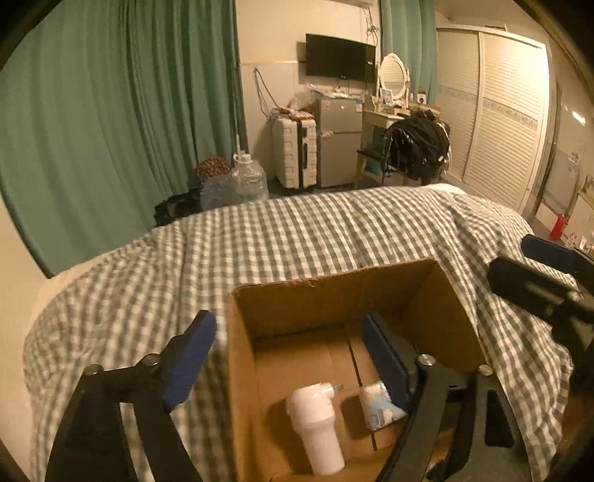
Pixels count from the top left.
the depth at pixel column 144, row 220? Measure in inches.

56.8 inches

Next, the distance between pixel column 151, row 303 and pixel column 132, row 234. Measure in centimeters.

126.2 centimeters

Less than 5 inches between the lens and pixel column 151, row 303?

no

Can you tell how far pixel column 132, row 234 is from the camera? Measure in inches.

47.1 inches

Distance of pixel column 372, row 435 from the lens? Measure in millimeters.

184 millimeters

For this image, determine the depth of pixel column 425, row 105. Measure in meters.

1.713 meters

